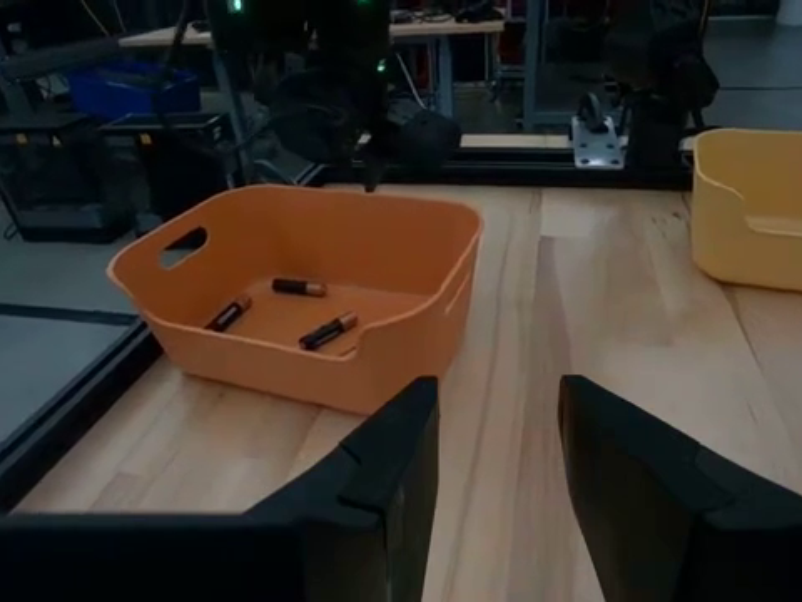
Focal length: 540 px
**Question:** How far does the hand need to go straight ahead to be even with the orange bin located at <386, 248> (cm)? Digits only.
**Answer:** 27.6

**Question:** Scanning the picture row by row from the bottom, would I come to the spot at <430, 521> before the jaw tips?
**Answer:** yes

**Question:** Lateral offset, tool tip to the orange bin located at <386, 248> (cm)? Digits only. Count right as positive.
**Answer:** -5.2

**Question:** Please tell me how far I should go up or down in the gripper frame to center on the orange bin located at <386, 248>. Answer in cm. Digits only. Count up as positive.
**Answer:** -3.6

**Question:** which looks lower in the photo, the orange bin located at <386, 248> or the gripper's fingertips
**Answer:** the gripper's fingertips

